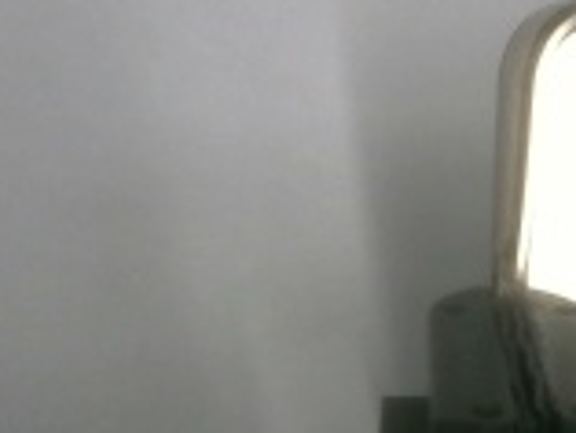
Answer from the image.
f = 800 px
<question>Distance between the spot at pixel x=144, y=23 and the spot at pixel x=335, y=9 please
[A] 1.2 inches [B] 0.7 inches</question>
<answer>A</answer>
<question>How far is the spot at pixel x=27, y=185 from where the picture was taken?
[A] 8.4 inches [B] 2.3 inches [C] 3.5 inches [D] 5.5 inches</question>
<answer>D</answer>
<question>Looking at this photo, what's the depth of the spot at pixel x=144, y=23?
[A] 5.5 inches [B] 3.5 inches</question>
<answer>A</answer>
